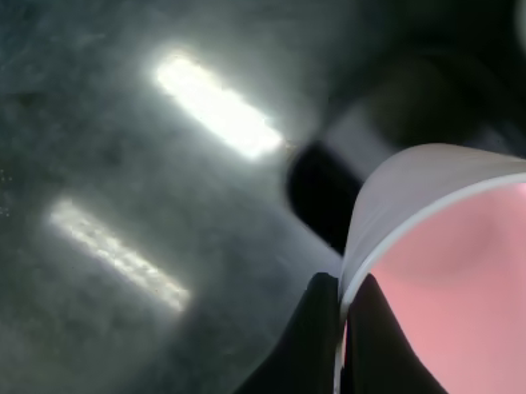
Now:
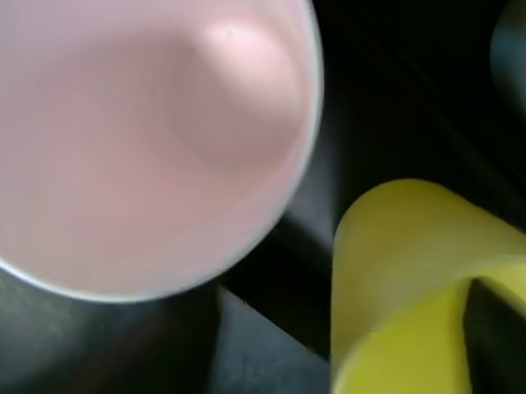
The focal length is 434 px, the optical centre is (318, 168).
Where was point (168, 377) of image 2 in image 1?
on the gripper
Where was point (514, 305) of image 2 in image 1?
on the gripper
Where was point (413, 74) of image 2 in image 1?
out of view
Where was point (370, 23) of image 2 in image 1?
out of view
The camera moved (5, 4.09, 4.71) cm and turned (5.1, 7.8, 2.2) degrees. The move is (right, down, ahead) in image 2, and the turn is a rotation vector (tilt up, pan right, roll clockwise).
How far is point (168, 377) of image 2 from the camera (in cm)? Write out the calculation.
In image 1: it moves with the camera, so can't triangulate
Depth by eye ≈ 8.8 cm
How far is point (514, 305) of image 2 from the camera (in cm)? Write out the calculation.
In image 1: it moves with the camera, so can't triangulate
Depth by eye ≈ 9.4 cm
